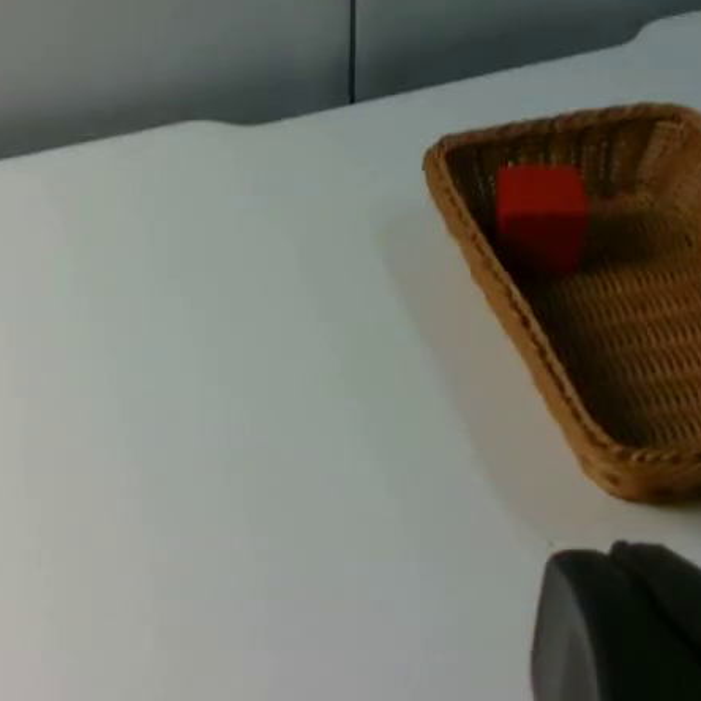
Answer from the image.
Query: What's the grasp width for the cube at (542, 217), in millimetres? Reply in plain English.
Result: A gripper closing on the cube at (542, 217) needs an opening of about 53 mm.
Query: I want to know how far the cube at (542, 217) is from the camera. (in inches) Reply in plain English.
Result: The estimated depth of the cube at (542, 217) from the camera is 23.3 in.
